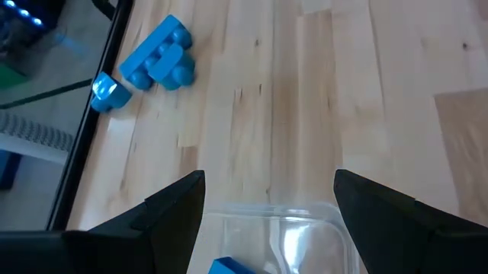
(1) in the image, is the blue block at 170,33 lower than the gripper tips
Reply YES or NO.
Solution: NO
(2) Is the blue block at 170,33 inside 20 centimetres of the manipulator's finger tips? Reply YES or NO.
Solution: NO
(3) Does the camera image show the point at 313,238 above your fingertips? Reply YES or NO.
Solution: NO
